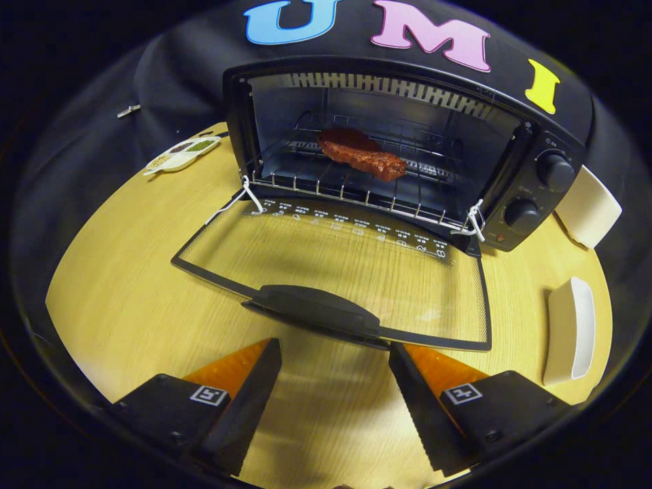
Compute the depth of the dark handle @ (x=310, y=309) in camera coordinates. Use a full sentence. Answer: The estimated depth of the dark handle @ (x=310, y=309) from the camera is 5.5 in.
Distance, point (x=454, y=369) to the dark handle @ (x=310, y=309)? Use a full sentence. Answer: A string stretched from point (x=454, y=369) to the dark handle @ (x=310, y=309) would measure 3.9 in.
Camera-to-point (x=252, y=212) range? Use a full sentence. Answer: From the lens, point (x=252, y=212) is about 9.9 in away.
